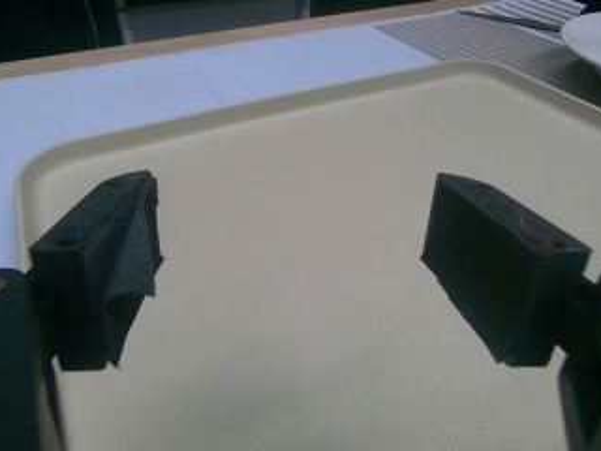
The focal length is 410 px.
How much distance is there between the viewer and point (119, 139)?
0.840 feet

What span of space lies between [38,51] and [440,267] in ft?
5.472

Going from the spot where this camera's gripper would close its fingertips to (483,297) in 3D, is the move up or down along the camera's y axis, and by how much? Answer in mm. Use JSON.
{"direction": "down", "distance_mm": 20}

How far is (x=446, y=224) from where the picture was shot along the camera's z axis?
0.103m

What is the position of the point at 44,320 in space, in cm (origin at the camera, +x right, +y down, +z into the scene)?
(-4.4, 1.6, 6.6)

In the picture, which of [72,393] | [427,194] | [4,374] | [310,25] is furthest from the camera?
[310,25]

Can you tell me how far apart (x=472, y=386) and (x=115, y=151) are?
0.236m

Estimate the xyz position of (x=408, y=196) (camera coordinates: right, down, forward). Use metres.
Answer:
(0.063, -0.017, 0.244)

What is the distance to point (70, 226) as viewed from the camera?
7.5cm

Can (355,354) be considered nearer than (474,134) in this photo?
Yes

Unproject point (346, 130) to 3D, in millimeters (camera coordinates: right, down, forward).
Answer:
(32, -68, 294)

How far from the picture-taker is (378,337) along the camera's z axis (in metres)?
0.174

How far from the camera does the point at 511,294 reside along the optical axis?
3.24 inches

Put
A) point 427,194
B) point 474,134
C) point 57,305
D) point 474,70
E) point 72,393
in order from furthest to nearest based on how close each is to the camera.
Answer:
point 474,70 → point 474,134 → point 427,194 → point 72,393 → point 57,305

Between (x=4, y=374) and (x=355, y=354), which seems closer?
(x=4, y=374)

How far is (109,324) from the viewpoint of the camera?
7.8 centimetres

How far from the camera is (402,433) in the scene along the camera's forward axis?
0.146m

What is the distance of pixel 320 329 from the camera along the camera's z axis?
0.174m

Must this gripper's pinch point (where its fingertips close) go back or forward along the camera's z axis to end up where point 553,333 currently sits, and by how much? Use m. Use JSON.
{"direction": "back", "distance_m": 0.028}

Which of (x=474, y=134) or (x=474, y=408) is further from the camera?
(x=474, y=134)

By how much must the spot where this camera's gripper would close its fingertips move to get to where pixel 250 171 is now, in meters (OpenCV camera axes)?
(-0.028, -0.029, 0.144)

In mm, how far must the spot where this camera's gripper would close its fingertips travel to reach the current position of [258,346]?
81

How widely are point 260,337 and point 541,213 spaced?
0.580 ft

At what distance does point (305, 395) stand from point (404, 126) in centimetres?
21.4

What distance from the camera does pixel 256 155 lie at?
0.266m

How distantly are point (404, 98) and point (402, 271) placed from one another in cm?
18.5

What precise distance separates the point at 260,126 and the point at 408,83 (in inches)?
5.57
